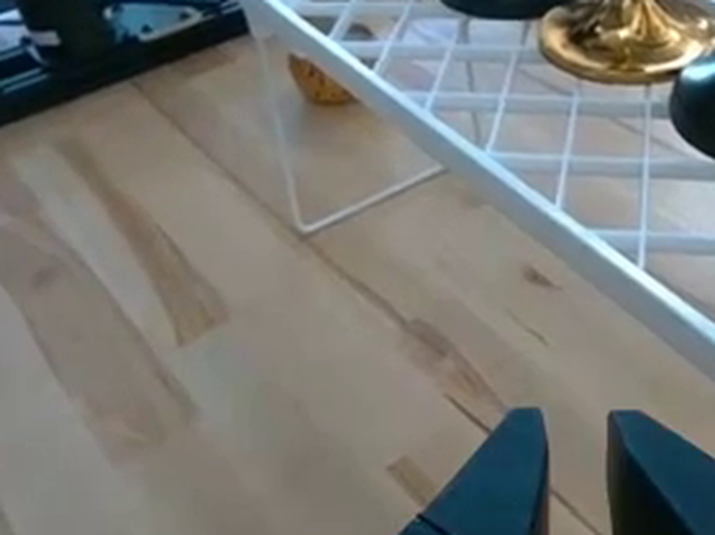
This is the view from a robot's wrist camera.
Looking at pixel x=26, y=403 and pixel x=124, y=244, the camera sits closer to pixel x=26, y=403.
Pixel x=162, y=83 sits 64.5 cm from the camera.
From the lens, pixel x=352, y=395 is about 39.0 cm away.
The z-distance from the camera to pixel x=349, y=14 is 34.8 cm.
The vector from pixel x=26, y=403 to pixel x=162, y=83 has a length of 29.7 cm.
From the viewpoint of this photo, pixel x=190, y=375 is 41.8 cm away.
